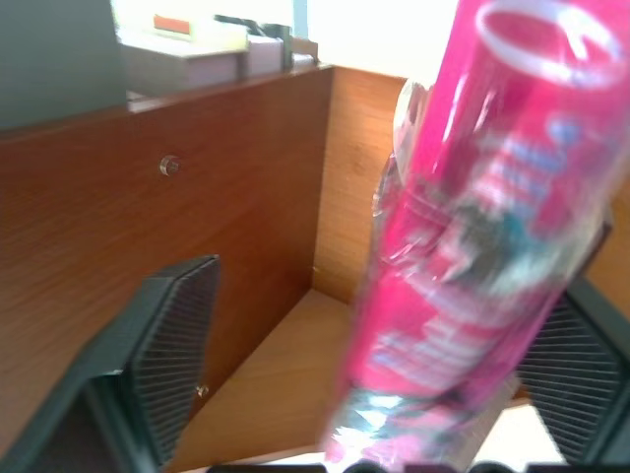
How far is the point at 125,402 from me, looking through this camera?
About 2.4 inches.
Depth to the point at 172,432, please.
About 2.9 inches.
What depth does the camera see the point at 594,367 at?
About 2.7 inches.
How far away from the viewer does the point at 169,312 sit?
About 2.9 inches.
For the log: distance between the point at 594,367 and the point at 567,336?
About 0.3 inches.
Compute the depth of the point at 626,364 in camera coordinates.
About 2.5 inches.
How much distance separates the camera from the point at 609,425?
About 2.6 inches.
